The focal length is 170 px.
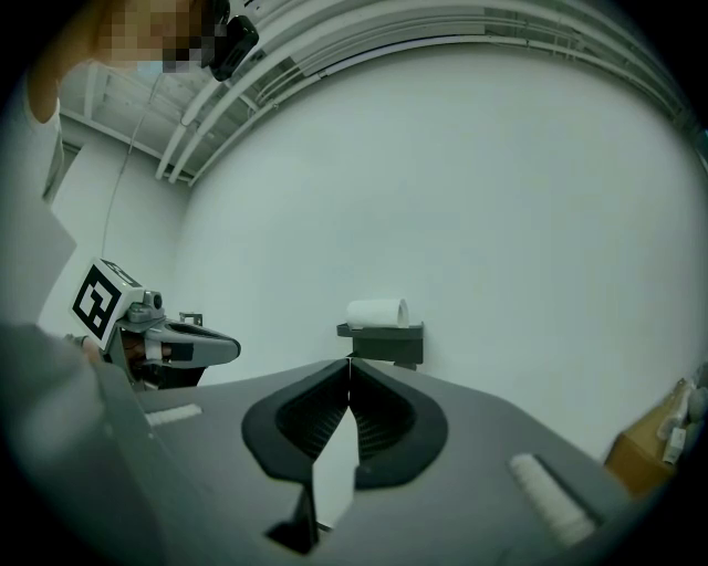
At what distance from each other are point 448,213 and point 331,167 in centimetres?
41.6

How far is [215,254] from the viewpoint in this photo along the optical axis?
79.2 centimetres

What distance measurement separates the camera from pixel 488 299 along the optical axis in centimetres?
28.7

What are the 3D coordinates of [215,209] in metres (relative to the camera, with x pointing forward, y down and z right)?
(0.931, -0.471, -0.955)

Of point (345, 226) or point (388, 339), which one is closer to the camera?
point (388, 339)

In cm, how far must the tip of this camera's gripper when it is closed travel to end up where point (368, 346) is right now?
29.2

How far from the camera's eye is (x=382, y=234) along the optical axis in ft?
1.332

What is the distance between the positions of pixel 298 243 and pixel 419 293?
1.278 ft

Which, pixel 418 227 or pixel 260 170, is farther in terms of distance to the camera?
pixel 260 170

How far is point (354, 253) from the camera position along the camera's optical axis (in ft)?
1.407

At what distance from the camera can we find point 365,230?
1.399 feet

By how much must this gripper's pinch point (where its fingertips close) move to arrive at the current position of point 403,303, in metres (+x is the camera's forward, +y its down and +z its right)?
(0.193, -0.003, 0.103)

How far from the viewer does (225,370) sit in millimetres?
611

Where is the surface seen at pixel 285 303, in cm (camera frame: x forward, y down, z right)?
(49.9, 8.4, -20.5)

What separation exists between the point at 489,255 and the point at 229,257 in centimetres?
97.9

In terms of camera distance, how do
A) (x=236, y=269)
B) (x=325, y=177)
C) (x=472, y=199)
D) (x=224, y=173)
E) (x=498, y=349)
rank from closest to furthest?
(x=498, y=349)
(x=472, y=199)
(x=325, y=177)
(x=236, y=269)
(x=224, y=173)

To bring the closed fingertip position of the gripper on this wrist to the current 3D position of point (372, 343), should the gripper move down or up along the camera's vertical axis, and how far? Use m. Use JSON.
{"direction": "down", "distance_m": 0.102}

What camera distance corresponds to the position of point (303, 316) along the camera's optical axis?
46.3 cm

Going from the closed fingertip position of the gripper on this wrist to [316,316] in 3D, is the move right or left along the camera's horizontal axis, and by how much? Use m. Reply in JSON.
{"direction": "left", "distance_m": 0.088}

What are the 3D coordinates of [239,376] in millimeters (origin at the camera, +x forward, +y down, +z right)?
(558, 418, -467)

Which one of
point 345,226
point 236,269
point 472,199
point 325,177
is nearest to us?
point 472,199

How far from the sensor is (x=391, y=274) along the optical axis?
38.2 centimetres

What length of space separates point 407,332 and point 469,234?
25.7cm

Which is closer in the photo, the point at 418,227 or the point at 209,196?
the point at 418,227

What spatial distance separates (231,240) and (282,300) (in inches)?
19.85

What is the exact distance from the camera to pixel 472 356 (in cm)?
28.1

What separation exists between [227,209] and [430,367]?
120.5 centimetres
